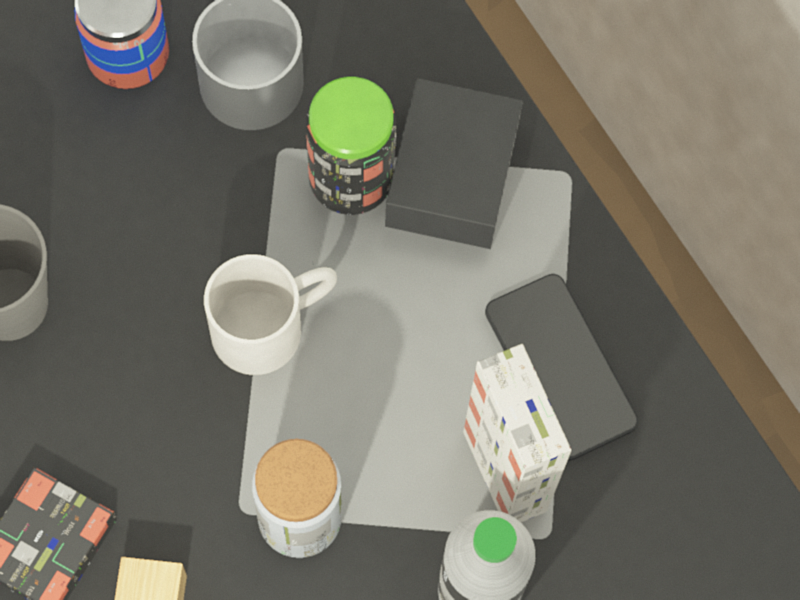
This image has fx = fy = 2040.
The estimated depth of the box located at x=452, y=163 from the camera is 1.65 m.
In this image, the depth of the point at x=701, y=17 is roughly 2.03 m.
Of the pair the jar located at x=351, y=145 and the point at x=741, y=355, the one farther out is the point at x=741, y=355.
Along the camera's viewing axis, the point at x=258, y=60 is 1.73 m out.
